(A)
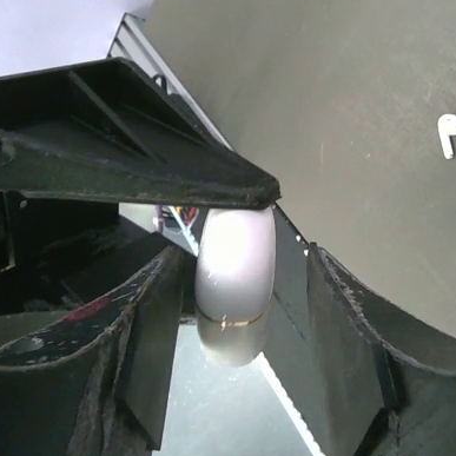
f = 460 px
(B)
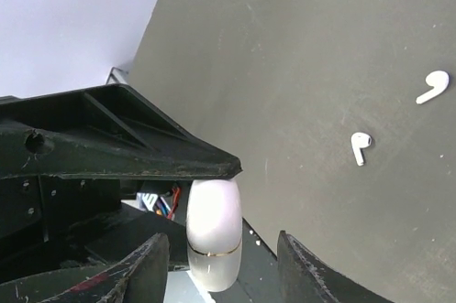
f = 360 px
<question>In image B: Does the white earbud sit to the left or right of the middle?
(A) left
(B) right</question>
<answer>B</answer>
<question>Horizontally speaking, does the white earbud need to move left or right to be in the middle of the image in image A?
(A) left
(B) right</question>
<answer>A</answer>
